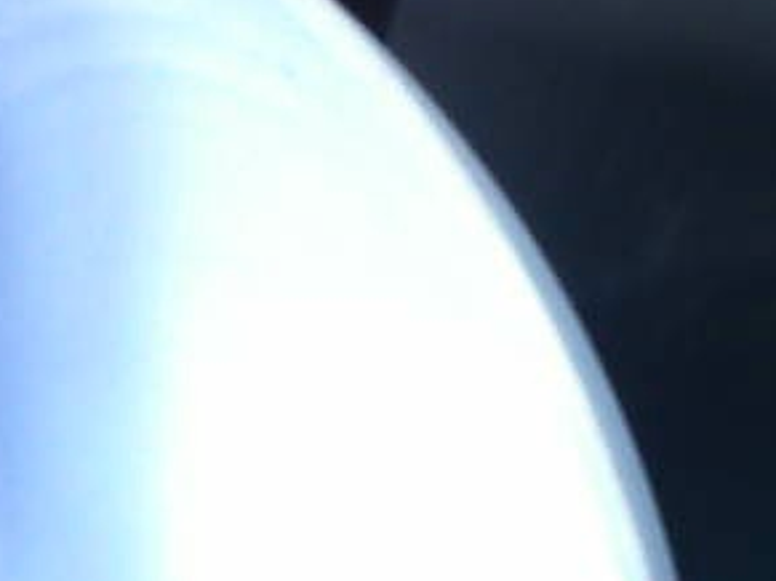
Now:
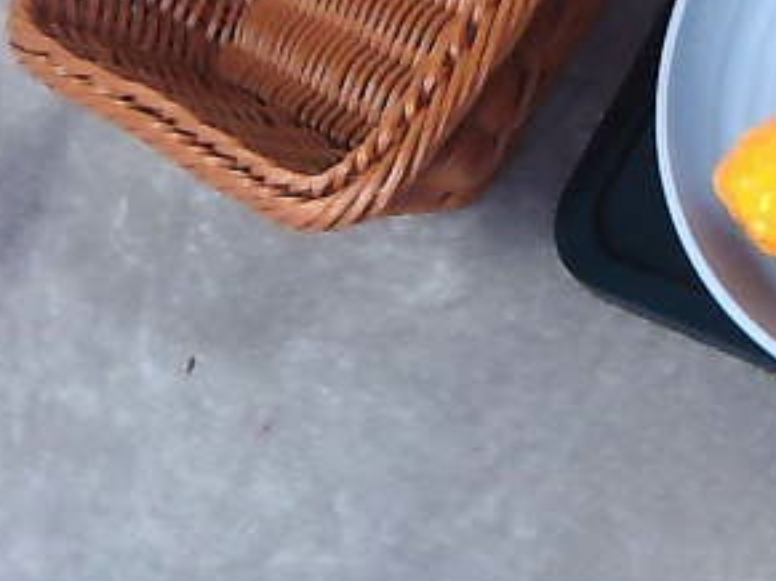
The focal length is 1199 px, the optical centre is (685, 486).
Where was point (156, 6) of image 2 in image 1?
out of view
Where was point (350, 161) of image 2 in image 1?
out of view
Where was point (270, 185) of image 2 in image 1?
out of view
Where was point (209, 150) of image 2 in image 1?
out of view
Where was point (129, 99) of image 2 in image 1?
out of view
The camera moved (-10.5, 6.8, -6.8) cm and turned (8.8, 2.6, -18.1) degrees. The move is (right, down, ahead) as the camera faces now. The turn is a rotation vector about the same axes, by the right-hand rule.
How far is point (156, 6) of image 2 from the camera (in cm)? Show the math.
Match in image 1: out of view, so can't triangulate
Depth ≈ 40.2 cm
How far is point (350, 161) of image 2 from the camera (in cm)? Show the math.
Match in image 1: out of view, so can't triangulate
Depth ≈ 30.1 cm
